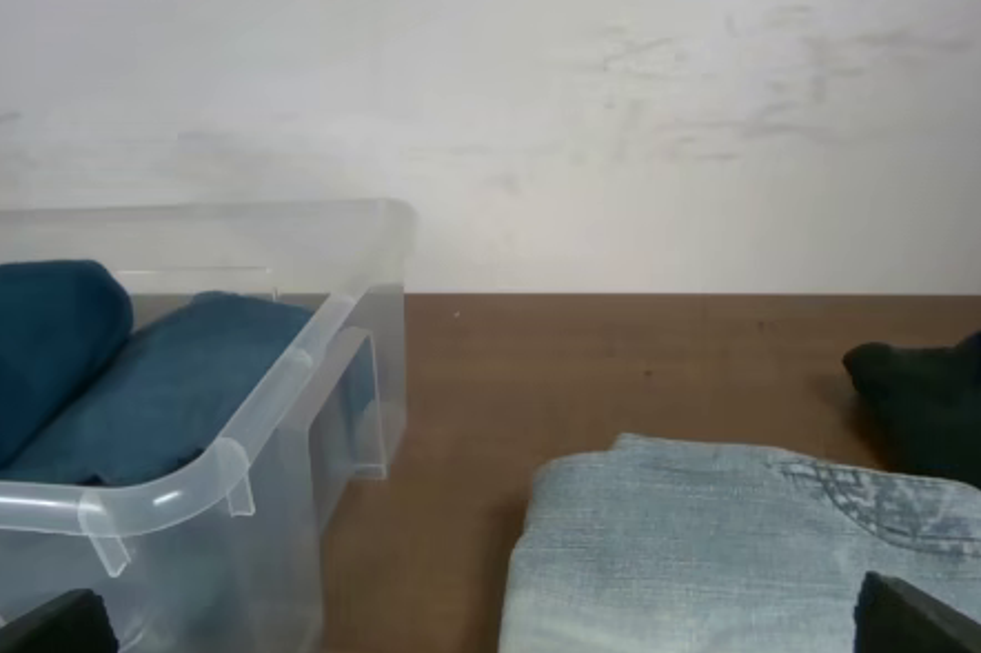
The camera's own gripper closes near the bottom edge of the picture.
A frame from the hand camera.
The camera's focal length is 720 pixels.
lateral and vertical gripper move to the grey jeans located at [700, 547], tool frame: Right 9.2 cm / down 10.6 cm
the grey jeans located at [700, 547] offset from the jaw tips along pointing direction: 14.8 cm
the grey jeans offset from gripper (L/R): Right 9.2 cm
